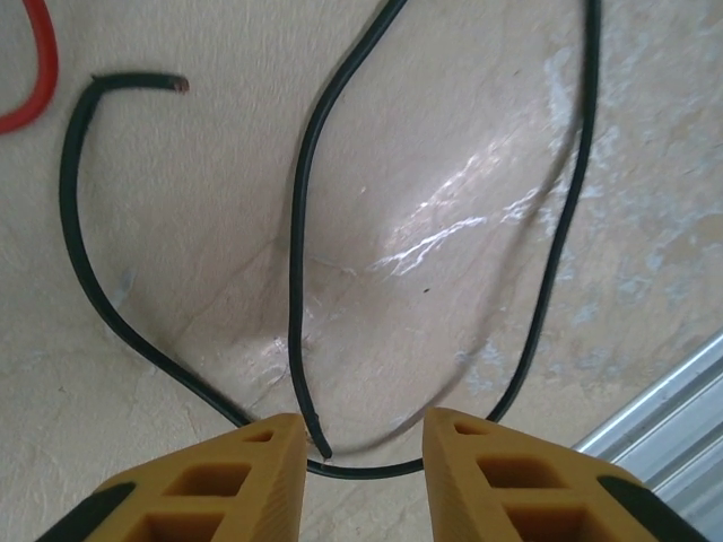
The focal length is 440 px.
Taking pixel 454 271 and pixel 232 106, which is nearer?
pixel 232 106

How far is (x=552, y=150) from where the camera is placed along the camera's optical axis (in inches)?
4.54

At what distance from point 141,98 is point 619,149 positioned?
12.0cm

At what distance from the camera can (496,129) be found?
110mm

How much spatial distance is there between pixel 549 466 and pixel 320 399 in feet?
0.237

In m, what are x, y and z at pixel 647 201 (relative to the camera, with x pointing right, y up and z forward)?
(0.085, 0.019, 0.127)

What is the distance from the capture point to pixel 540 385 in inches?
5.60

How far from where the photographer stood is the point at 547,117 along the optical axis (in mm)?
112

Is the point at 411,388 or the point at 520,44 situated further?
the point at 411,388

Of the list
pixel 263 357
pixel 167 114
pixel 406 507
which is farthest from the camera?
pixel 406 507

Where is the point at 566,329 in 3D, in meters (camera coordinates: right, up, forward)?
(0.065, -0.019, 0.137)

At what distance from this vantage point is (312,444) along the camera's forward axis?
0.426 ft

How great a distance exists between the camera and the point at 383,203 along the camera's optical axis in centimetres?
11.1

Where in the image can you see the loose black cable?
(298, 220)

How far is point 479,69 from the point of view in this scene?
0.342 ft

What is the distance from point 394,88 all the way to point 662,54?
0.072 metres

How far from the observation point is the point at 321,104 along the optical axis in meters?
0.098

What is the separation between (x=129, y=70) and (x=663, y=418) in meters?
0.197
